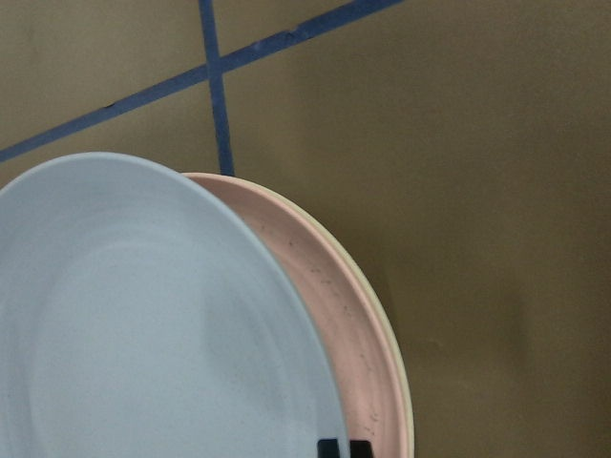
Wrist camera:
If I'm looking through this camera, how far away is the point at <197, 262>?
[A] 11.9 in [B] 3.0 in [C] 4.7 in [D] 7.5 in
Answer: D
How far into the scene is the point at <46, 53>, counting from the camera?
[A] 13.3 in [B] 20.0 in
Answer: A
how far is the point at <328, 266> from the point at <46, 53> in real life
[A] 7.1 in [B] 4.3 in [C] 11.7 in
Answer: C
Depth of the point at <328, 266> from the viewer?
[A] 7.5 in [B] 11.7 in
Answer: A
distance camera the point at <444, 176>
[A] 22.9 in [B] 7.8 in [C] 13.4 in [D] 39.2 in
Answer: B
Please tell me the depth of the point at <284, 363> as seen from the camera.
[A] 7.0 in [B] 4.5 in
Answer: A
